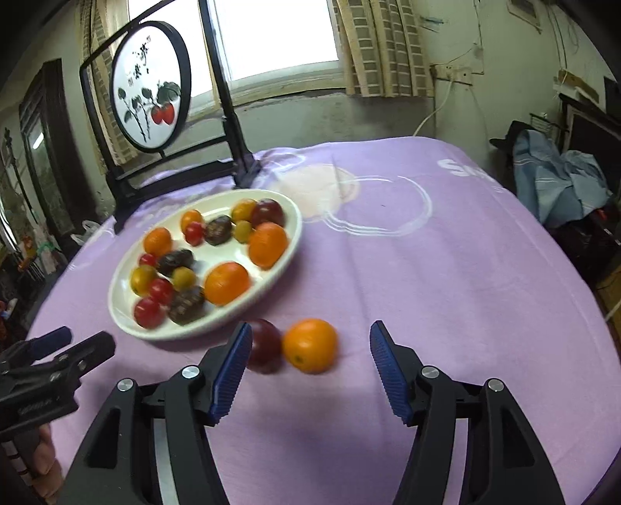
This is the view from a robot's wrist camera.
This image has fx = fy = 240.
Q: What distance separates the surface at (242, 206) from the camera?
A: It's about 11.3 in away.
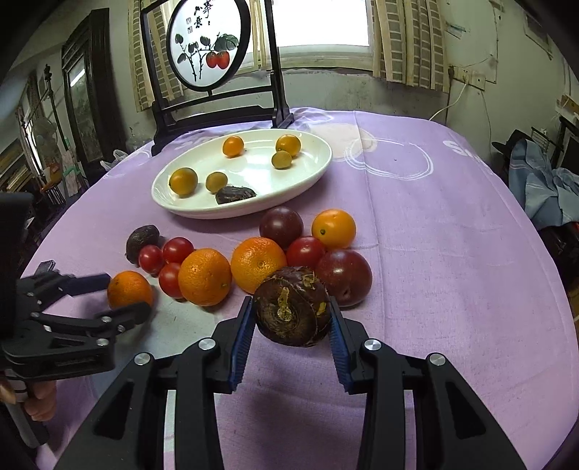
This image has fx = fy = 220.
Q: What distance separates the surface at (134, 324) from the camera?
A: It's about 5.1 in away.
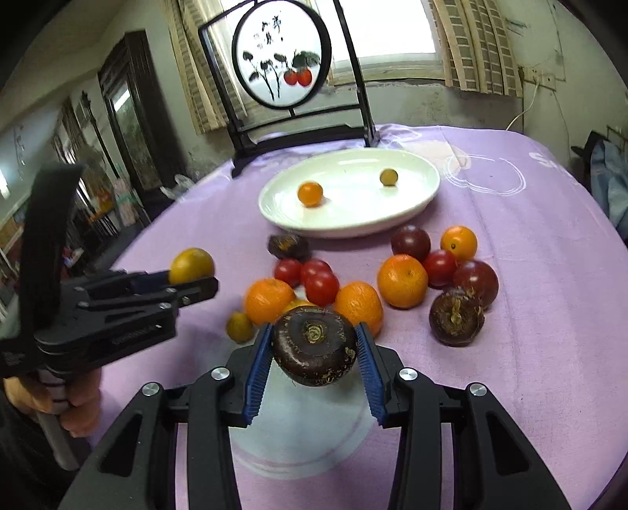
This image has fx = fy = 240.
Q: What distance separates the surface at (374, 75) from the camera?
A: It's about 31.3 in away.
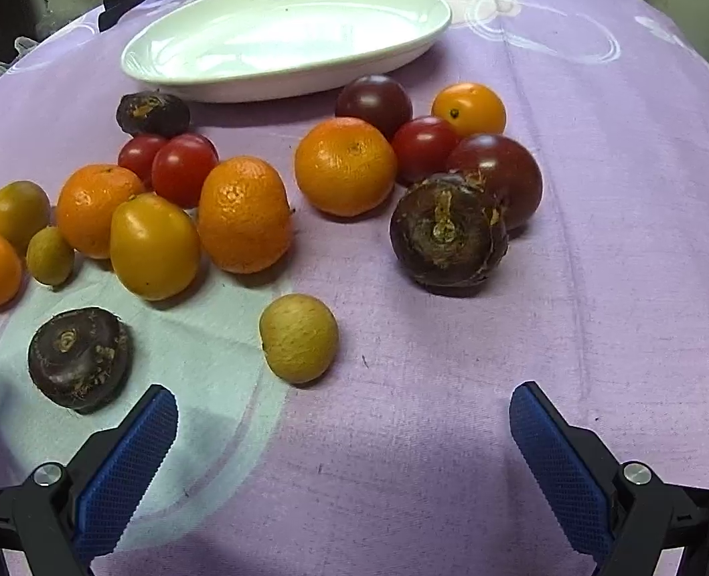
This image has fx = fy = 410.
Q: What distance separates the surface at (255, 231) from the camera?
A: It's about 5.4 in away.
